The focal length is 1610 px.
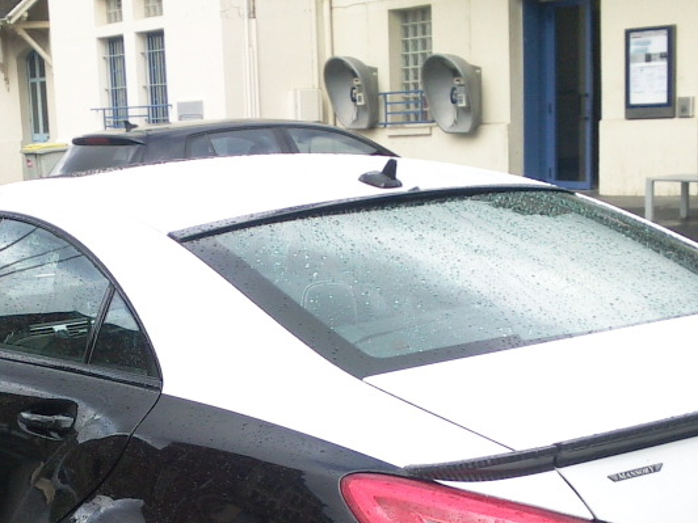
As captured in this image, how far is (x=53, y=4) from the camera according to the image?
2875 cm

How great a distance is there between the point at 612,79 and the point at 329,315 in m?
17.1

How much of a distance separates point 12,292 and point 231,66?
66.3ft

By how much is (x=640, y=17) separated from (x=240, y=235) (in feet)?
54.3

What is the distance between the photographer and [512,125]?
71.1 ft

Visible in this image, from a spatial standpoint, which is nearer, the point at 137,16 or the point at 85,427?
the point at 85,427

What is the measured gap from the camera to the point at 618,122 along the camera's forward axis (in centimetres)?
2019

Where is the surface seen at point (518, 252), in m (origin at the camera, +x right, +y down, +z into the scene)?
(0.41, -0.02, 3.98)

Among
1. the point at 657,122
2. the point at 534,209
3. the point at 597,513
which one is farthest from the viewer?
the point at 657,122

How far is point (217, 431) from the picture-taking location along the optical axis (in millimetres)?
3293

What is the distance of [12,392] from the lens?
3902mm

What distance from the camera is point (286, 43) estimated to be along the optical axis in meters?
24.5

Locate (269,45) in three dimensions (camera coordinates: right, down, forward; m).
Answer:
(-1.20, -3.22, 24.36)

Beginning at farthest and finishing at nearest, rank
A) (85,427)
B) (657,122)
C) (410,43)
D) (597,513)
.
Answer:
(410,43)
(657,122)
(85,427)
(597,513)

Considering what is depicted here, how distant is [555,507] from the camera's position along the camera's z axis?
285 cm

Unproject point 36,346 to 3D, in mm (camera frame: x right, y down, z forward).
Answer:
(-783, 211, 3979)

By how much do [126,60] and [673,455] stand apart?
24.7 m

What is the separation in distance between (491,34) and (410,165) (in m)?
17.6

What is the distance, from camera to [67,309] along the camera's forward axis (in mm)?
3939

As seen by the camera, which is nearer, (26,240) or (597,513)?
(597,513)

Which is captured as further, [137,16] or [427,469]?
[137,16]

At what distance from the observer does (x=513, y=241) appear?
406 centimetres

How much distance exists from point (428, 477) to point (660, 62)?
1714 cm
